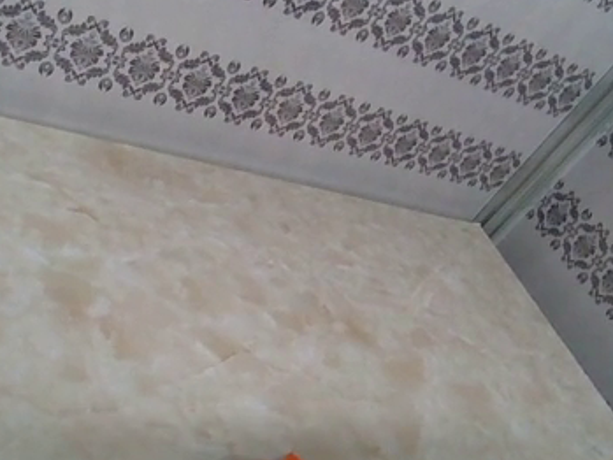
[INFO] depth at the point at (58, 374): 44.3 cm.
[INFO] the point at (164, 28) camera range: 64.9 cm.
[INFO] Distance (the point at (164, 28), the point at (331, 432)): 39.6 cm.
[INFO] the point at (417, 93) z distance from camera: 83.4 cm.
